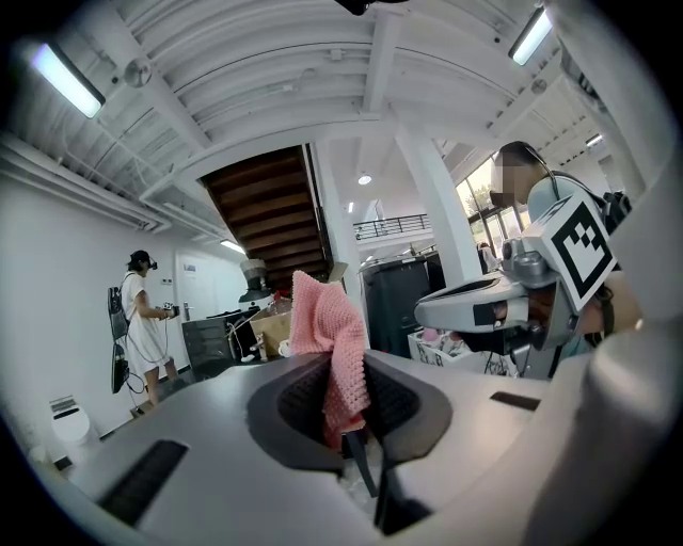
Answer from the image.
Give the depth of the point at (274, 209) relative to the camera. The depth at the point at (274, 209) is 2.00m.
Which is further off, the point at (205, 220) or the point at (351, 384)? Given the point at (205, 220) and the point at (351, 384), the farther one from the lens is the point at (205, 220).
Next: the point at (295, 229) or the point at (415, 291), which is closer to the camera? Of the point at (295, 229) and the point at (415, 291), the camera is closer to the point at (415, 291).
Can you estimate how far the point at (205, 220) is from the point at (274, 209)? The real-world distance between the point at (274, 209) and the point at (205, 220) is approximately 1.42m.
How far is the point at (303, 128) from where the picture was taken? In camera coordinates, the point at (303, 128) has a depth of 1.17m.
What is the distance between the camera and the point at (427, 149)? Judging by eye, the point at (427, 149) is 1.18m from the camera.
